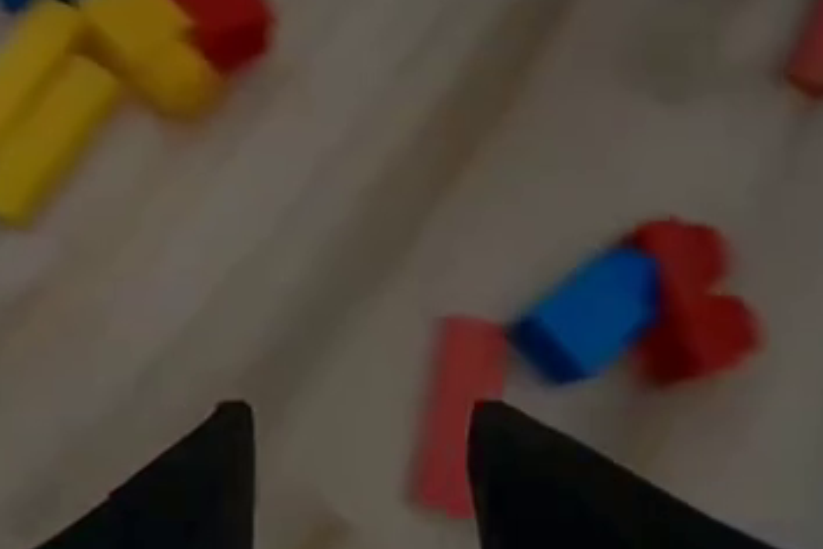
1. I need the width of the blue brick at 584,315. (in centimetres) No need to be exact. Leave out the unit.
4
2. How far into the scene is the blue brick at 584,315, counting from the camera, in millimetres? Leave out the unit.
284
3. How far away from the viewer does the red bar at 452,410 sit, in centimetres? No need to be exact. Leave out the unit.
29
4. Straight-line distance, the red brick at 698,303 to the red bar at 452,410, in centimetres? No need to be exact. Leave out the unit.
10
